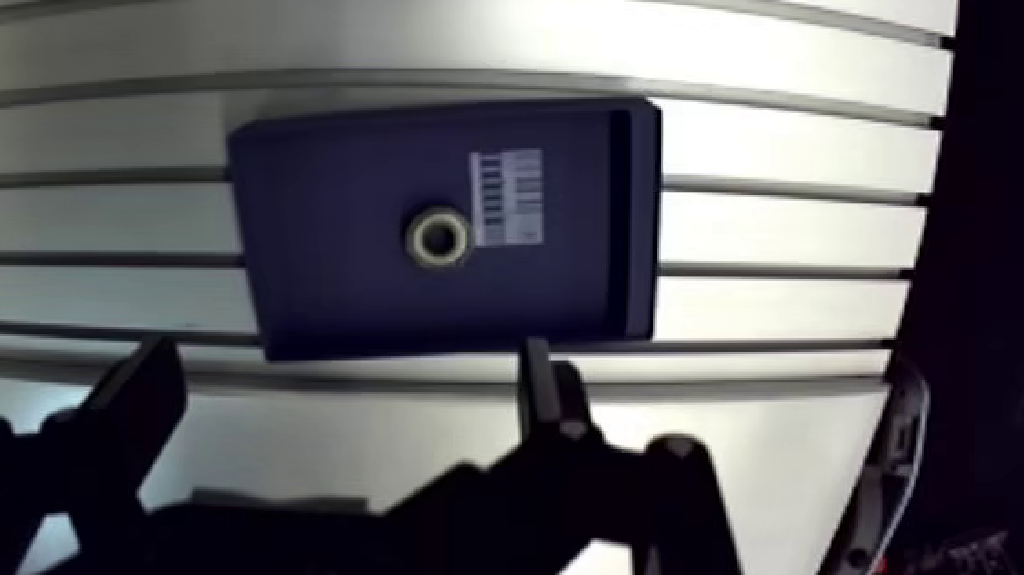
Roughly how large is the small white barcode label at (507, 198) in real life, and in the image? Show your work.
Actual size ≈ 5.0 cm
Edges: (506, 151), (509, 245)
Size in pixels = sqrt((509 - 506)^2 + (245 - 151)^2) = 94 px
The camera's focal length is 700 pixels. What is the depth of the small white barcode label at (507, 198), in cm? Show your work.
Distance = focal length * actual size / size in pixels = 700 * 5.0 / 94 = 37.2 cm
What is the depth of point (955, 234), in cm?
138.8
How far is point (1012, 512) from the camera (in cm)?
177.6
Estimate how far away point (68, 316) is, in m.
0.387
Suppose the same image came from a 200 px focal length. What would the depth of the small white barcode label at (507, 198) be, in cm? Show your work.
Distance = focal length * actual size / size in pixels = 200 * 5.0 / 94 = 10.6 cm
